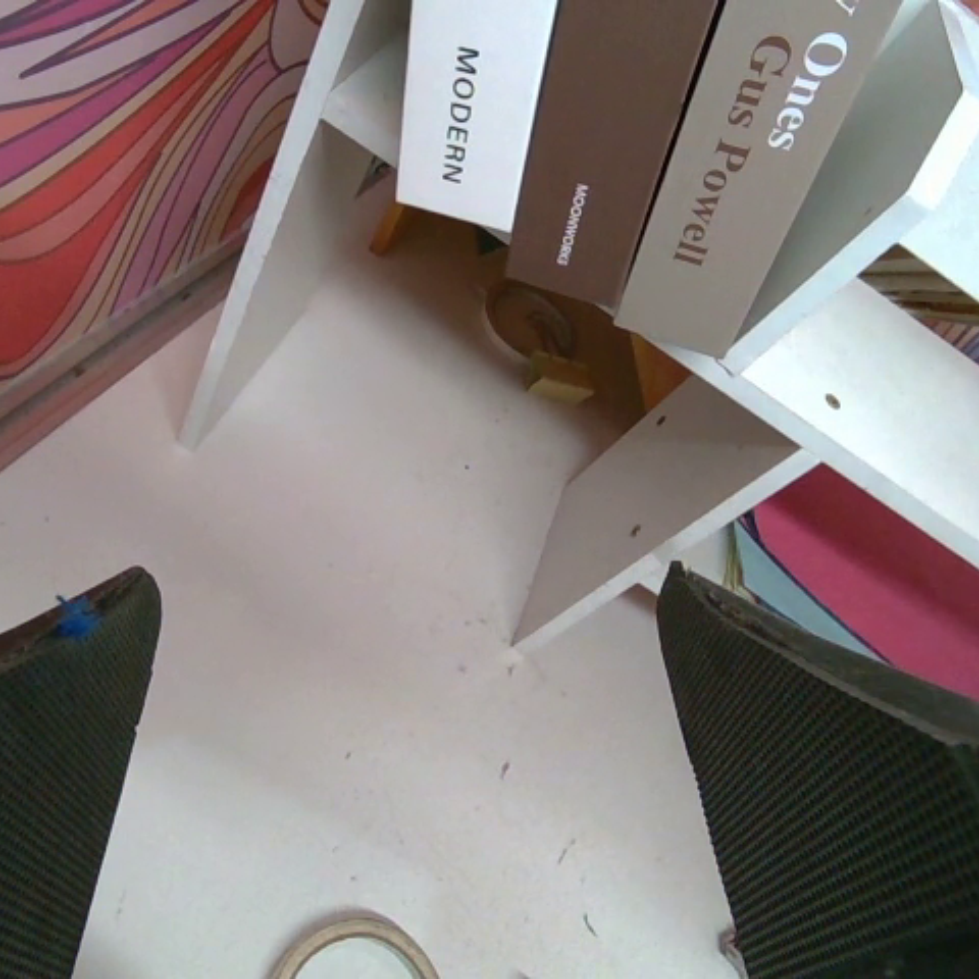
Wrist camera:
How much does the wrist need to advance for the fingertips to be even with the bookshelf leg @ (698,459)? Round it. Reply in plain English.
The remaining forward travel before the fingers are even with the bookshelf leg @ (698,459) is 20 centimeters.

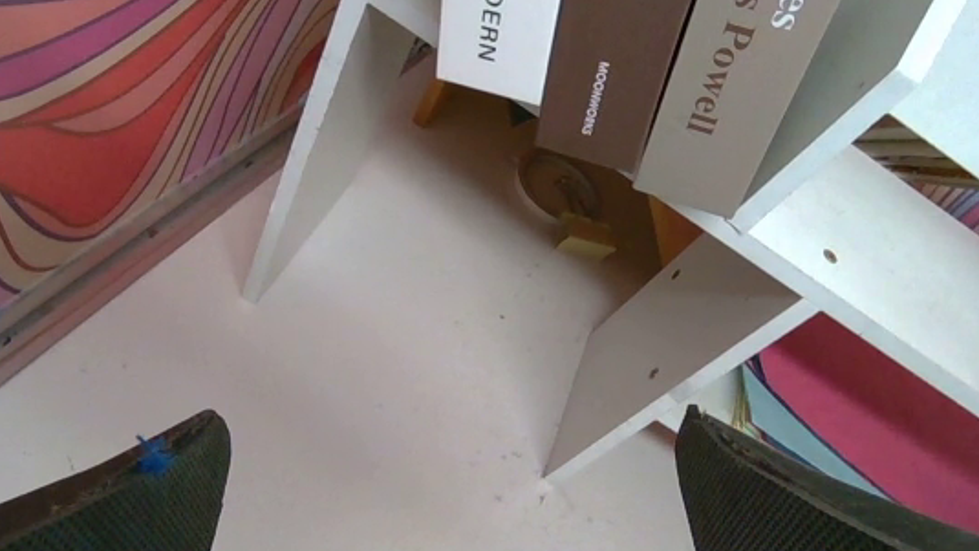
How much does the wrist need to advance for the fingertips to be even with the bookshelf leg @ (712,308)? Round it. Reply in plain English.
The remaining forward travel before the fingers are even with the bookshelf leg @ (712,308) is 20 centimeters.

